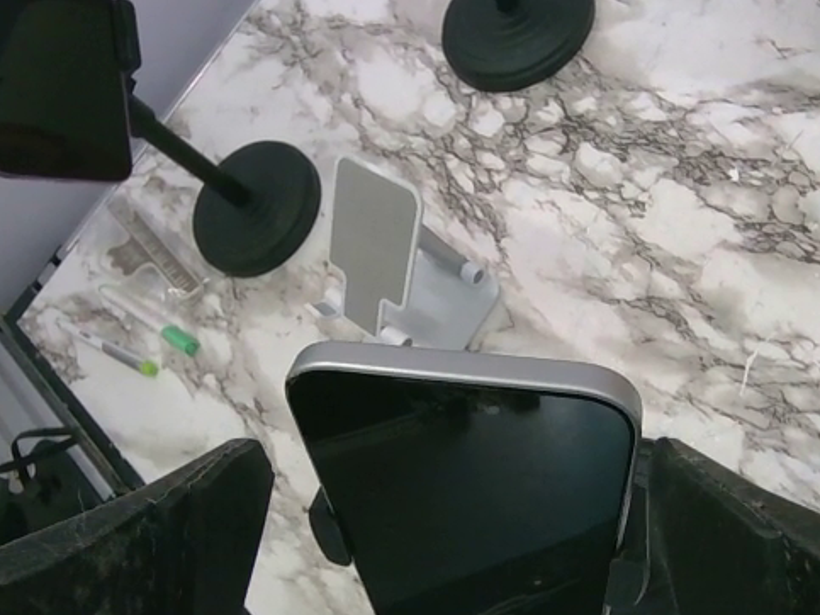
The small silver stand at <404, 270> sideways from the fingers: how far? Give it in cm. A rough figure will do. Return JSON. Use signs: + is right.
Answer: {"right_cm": -3}
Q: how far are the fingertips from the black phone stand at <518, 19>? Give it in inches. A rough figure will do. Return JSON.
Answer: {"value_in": 16}
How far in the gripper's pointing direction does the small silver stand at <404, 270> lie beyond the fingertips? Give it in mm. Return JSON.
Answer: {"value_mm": 178}
